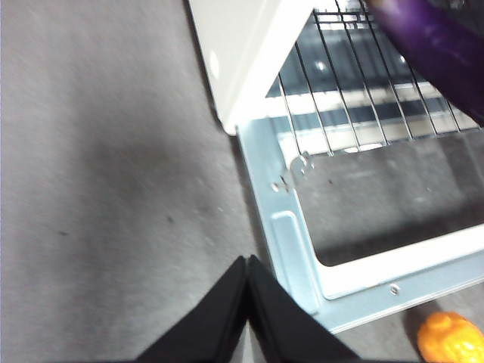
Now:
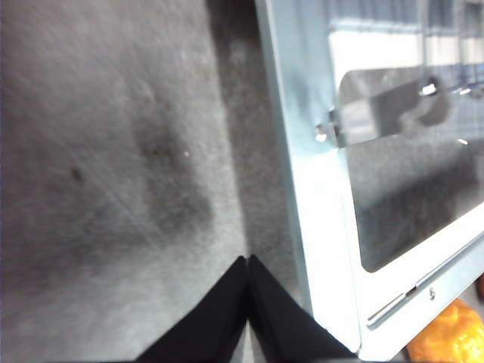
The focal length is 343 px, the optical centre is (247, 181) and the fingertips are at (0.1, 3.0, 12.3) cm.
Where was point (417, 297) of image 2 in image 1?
[379, 290]
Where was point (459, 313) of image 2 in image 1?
[451, 321]
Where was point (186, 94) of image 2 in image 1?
[220, 181]
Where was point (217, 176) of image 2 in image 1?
[238, 220]
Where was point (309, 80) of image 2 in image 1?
[265, 164]
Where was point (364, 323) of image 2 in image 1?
[323, 297]
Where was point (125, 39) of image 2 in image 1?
[189, 160]
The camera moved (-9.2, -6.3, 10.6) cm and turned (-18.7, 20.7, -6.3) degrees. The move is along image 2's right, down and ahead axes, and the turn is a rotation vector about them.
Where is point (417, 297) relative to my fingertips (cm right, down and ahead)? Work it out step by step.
Same point in image 1: (379, 290)
Lens distortion: small
With the camera's turn undone = (379, 290) rotated by (18.7, -20.7, 6.3) degrees = (240, 176)
Disparity in x = 240 − 417 = -177 px
Pixels from centre = 240 − 247 = -7 px
Depth = (focal length × move right − pixels from centre × move ahead) / disparity = (343 × (-9.2) − (-7) × 10.6) / (-177) = (-3155.6 − (-74.2)) / (-177) = -3081.4 / (-177) = 17.4 cm
Right of the camera = (x − centre x) × depth / focal length = (417 − 247) × 17.4 / 343 = 8.6 cm
Down from the camera = (y − centre y) × depth / focal length = (297 − 181) × 17.4 / 343 = 5.9 cm
Offset = (right, down, depth) − fingertips = (8.6, 5.9, 17.4) − (0.1, 3.0, 12.3) = (8.5, 2.9, 5.1) cm
Between the fingers? no
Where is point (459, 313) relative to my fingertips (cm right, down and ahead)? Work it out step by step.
Same point in image 1: (451, 321)
Lens distortion: small
With the camera's turn undone = (451, 321) rotated by (18.7, -20.7, 6.3) degrees = (291, 204)
Disparity in x = 291 − 459 = -168 px
Pixels from centre = 291 − 247 = 44 px
Depth = (focal length × move right − pixels from centre × move ahead) / disparity = (343 × (-9.2) − 44 × 10.6) / (-168) = (-3155.6 − 466.4) / (-168) = -3622 / (-168) = 21.6 cm
Right of the camera = (x − centre x) × depth / focal length = (459 − 247) × 21.6 / 343 = 13.4 cm
Down from the camera = (y − centre y) × depth / focal length = (313 − 181) × 21.6 / 343 = 8.3 cm
Offset = (right, down, depth) − fingertips = (13.4, 8.3, 21.6) − (0.1, 3.0, 12.3) = (13.3, 5.3, 9.3) cm
Between the fingers? no
